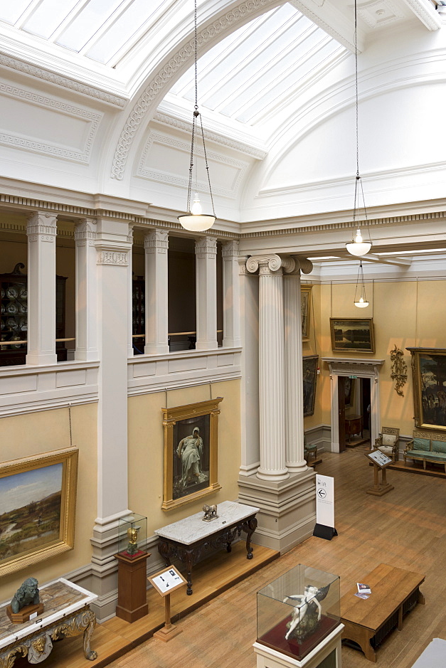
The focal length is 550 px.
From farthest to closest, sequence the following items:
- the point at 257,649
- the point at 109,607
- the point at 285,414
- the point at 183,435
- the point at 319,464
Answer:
the point at 319,464 > the point at 285,414 > the point at 183,435 > the point at 109,607 > the point at 257,649

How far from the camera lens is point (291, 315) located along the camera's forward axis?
11.6 m

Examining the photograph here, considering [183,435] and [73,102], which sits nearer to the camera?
[73,102]

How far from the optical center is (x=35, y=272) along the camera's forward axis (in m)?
7.65

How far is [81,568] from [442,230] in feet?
25.0

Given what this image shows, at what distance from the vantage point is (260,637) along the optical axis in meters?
6.48

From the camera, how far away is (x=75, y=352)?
8.39m

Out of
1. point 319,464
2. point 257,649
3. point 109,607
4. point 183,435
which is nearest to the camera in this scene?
point 257,649

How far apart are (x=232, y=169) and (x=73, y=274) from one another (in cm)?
379

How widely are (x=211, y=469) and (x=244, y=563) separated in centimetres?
176

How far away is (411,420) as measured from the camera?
55.6 feet

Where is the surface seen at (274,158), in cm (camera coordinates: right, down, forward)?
(101, -343, 1074)

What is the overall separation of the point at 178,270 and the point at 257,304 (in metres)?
3.28

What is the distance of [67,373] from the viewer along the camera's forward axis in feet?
26.1

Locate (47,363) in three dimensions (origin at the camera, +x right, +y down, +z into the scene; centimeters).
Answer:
(-244, 40, 770)

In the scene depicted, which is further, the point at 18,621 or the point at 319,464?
the point at 319,464

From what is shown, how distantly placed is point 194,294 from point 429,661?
11.1m

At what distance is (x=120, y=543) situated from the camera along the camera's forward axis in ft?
27.6

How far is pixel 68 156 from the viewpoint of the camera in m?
7.77

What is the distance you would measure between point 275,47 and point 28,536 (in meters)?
8.26

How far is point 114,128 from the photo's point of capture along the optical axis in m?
7.97

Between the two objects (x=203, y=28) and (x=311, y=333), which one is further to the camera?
(x=311, y=333)

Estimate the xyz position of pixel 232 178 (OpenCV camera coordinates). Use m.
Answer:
(0.18, -3.03, 10.70)
